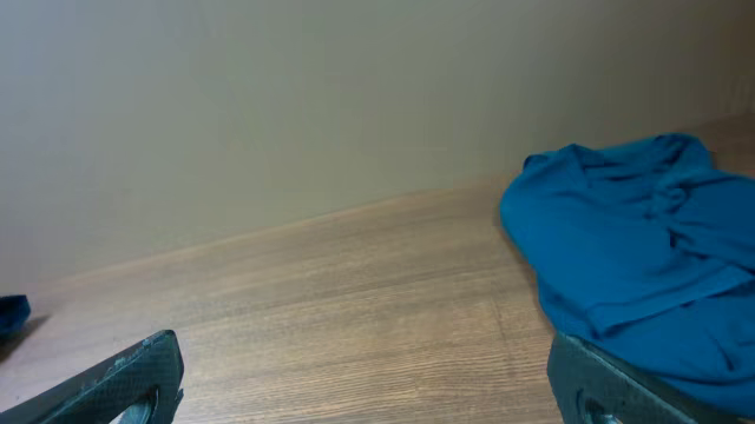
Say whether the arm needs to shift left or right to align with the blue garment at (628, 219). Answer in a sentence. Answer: The answer is right.
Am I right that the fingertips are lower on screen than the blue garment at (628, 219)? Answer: Yes.
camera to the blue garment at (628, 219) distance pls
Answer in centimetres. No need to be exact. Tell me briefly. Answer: Roughly 38 cm.
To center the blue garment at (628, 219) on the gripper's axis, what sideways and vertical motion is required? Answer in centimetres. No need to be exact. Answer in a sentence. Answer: Shift 25 cm right and 9 cm down.
